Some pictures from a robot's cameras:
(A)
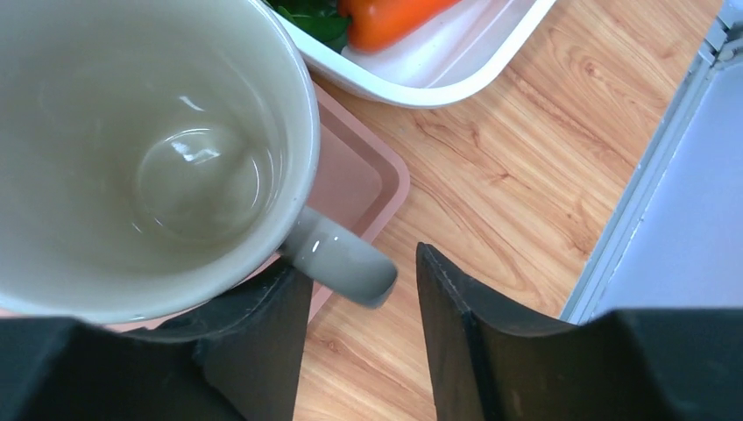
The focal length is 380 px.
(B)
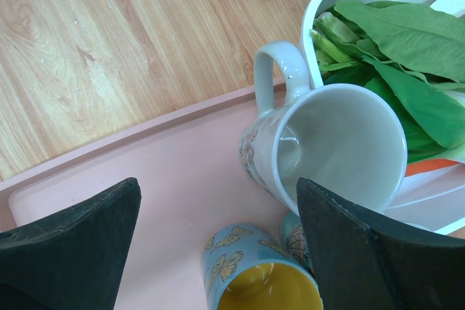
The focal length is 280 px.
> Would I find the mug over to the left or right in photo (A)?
left
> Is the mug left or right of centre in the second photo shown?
right
